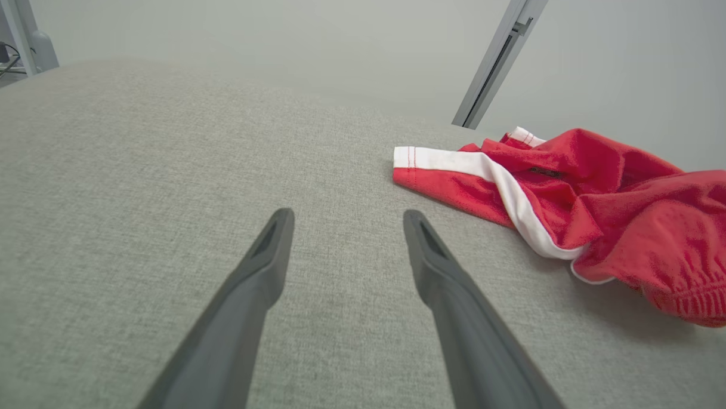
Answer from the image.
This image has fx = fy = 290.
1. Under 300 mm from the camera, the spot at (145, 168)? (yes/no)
yes
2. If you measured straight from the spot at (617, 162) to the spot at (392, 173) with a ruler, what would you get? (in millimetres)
around 168 mm
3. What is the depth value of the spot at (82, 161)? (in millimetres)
around 183 mm
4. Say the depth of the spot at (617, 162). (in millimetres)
around 216 mm
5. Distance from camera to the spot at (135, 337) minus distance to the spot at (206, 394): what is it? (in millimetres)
around 66 mm
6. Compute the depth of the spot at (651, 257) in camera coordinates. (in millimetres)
around 154 mm
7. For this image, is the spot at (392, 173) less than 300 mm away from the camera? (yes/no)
yes
